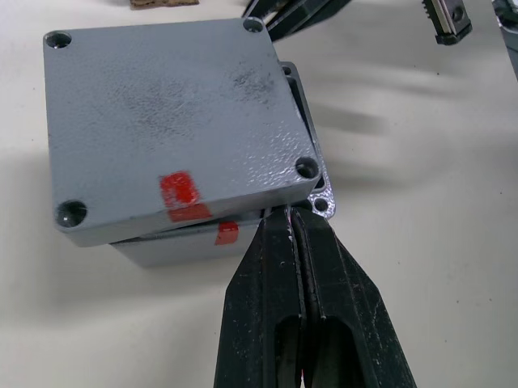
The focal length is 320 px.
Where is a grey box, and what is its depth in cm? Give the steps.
Position in the image: (184, 105)
Opposite edges: (49, 139), (303, 122)
Apparent size = √((303 − 49)² + (139 − 122)²) = 255 px
True size ≈ 7.5 cm
Distance = focal length × true size ÷ apparent size = 320 × 7.5 ÷ 255 = 9.4 cm
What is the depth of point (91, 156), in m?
0.09
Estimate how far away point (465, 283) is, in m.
0.16
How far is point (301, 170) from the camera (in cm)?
9.8
